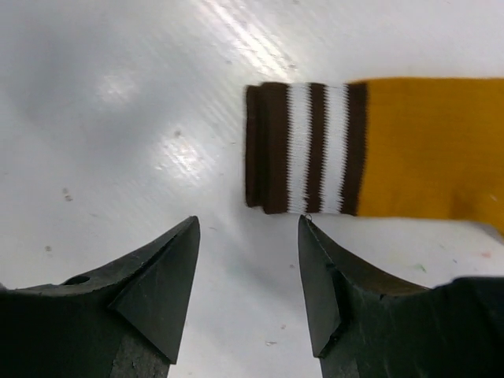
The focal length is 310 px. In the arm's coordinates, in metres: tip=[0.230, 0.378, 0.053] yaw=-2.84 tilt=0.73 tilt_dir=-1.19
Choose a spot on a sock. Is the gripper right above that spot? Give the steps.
Sock: at (402, 146)
Spot straight below the gripper: (255, 208)
Error right in the picture ≈ 0.084 m
Error up in the picture ≈ 0.037 m
Picture right, in the arm's axes = (cos(yaw), sin(yaw)) = (cos(-2.84), sin(-2.84)) = (-0.955, -0.297)
Picture up, in the arm's axes = (-sin(yaw), cos(yaw)) = (0.297, -0.955)
Move = error right × picture right + error up × picture up = 0.084 × (-0.955, -0.297) + 0.037 × (0.297, -0.955) = (-0.069, -0.060) m
Target = tip + move = (0.230, 0.378) + (-0.069, -0.060) = (0.161, 0.318) m
Distance to move = √((-0.069)² + (-0.060)²) = 0.091 m
Lined up (within 0.02 m)? 0.091 ≥ 0.02, so no
